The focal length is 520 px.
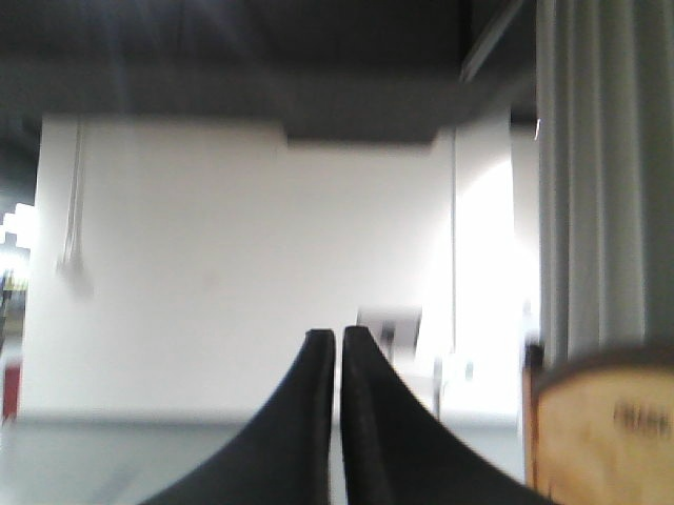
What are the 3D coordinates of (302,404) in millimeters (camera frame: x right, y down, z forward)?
(-6, 27, 83)

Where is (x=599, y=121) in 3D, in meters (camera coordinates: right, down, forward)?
(0.723, -0.323, 1.459)

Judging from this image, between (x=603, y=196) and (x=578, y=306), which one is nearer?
(x=603, y=196)

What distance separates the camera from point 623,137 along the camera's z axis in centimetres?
139.1

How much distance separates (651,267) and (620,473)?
1.745 ft

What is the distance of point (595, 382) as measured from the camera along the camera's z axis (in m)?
1.146

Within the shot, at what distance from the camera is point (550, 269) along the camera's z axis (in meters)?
1.713

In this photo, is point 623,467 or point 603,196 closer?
point 623,467

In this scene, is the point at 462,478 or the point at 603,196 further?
the point at 603,196

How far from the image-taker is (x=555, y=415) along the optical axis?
1.368m

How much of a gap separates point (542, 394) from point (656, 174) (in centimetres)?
63.3

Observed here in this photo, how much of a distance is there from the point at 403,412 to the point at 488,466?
17mm

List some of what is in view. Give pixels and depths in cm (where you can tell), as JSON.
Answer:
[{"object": "blurred white wall", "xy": [212, 264]}, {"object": "grey ribbed column", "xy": [606, 169], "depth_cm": 145.2}]

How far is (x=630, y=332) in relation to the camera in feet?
4.687

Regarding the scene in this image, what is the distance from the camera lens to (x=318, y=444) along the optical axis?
0.238 feet

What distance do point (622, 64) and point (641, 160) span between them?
27.1 centimetres

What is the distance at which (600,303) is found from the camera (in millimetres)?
1557

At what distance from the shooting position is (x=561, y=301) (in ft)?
5.564
